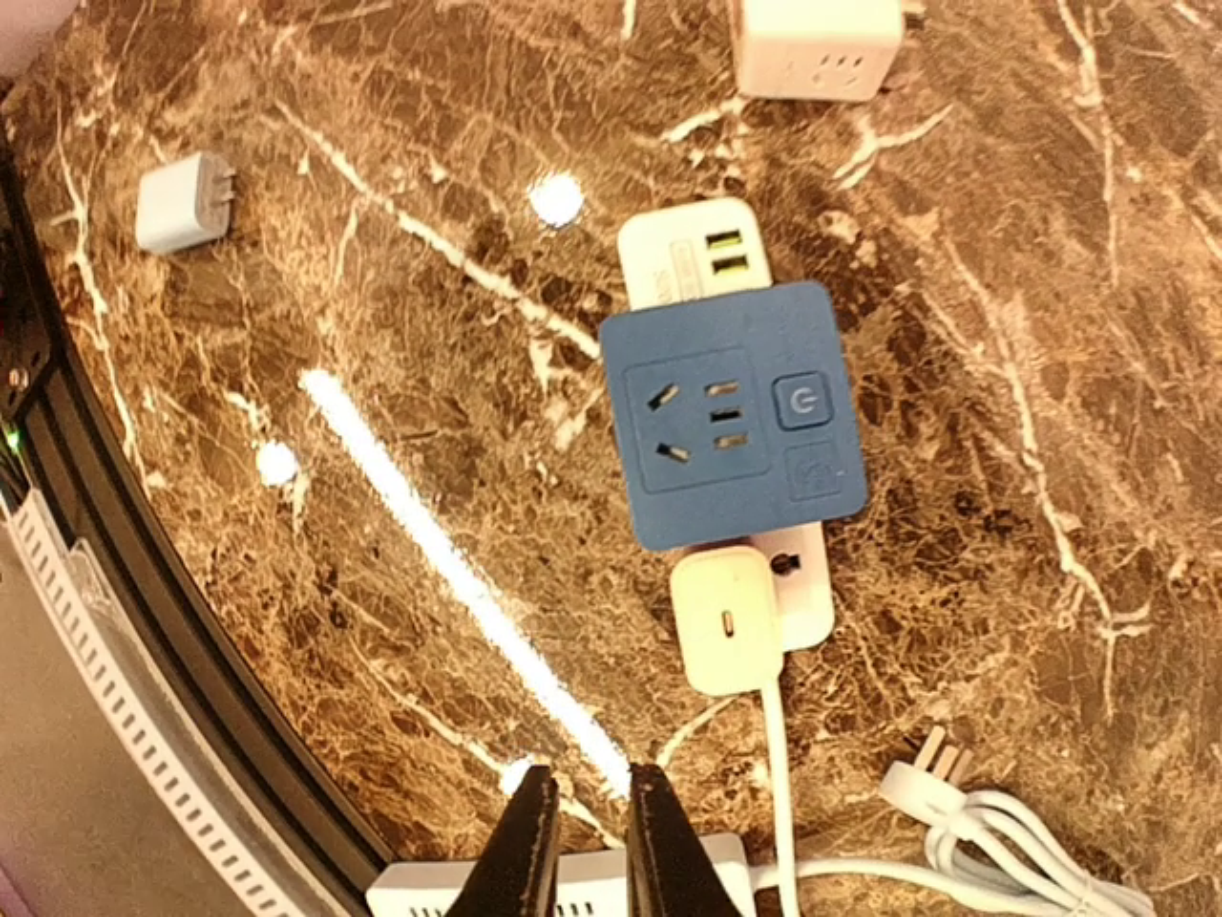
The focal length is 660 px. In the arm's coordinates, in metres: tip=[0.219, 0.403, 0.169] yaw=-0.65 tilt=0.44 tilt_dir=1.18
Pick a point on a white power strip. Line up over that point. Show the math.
White power strip: at (592, 879)
Going straight down, the gripper lands at: (646, 587)
Error right in the picture ≈ 0.004 m
Error up in the picture ≈ 0.005 m, ignoring height (the point only appears below the landing spot because of the viewpoint)
Picture right, in the arm's axes = (cos(yaw), sin(yaw)) = (cos(-0.65), sin(-0.65)) = (0.796, -0.605)
Picture up, in the arm's axes = (-sin(yaw), cos(yaw)) = (0.605, 0.796)
Move = error right × picture right + error up × picture up = 0.004 × (0.796, -0.605) + 0.005 × (0.605, 0.796) = (0.006, 0.002) m
Goal = tip + move = (0.219, 0.403) + (0.006, 0.002) = (0.225, 0.405) m
Length of the move = √(0.006² + 0.002²) = 0.006 m
Lined up before moving (within 0.02 m)? 0.006 < 0.02, so yes
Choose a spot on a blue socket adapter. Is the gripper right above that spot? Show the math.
Blue socket adapter: at (732, 400)
Going straight down, the gripper lands at: (646, 587)
Error right in the picture ≈ 0.025 m
Error up in the picture ≈ 0.066 m
Picture right, in the arm's axes = (cos(yaw), sin(yaw)) = (cos(-0.65), sin(-0.65)) = (0.796, -0.605)
Picture up, in the arm's axes = (-sin(yaw), cos(yaw)) = (0.605, 0.796)
Move = error right × picture right + error up × picture up = 0.025 × (0.796, -0.605) + 0.066 × (0.605, 0.796) = (0.060, 0.037) m
Goal = tip + move = (0.219, 0.403) + (0.060, 0.037) = (0.279, 0.440) m
Length of the move = √(0.060² + 0.037²) = 0.070 m
Lined up (within 0.02 m)? 0.070 ≥ 0.02, so no
